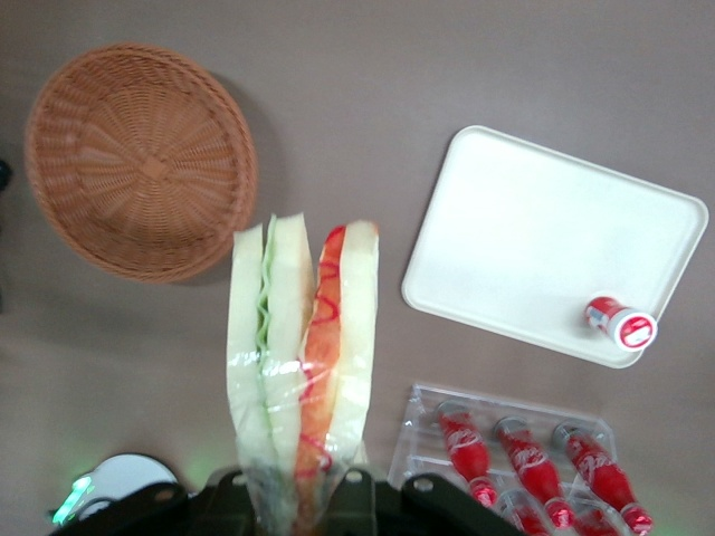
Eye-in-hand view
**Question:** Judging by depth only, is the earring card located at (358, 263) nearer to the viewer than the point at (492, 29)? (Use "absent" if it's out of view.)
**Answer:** absent

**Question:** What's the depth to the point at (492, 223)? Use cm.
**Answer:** 60.4 cm

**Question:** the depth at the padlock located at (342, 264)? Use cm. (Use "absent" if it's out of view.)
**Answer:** absent

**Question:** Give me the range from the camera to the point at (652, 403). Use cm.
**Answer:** 66.9 cm

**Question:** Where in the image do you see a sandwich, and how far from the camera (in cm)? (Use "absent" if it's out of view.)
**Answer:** (301, 379), 11.8 cm

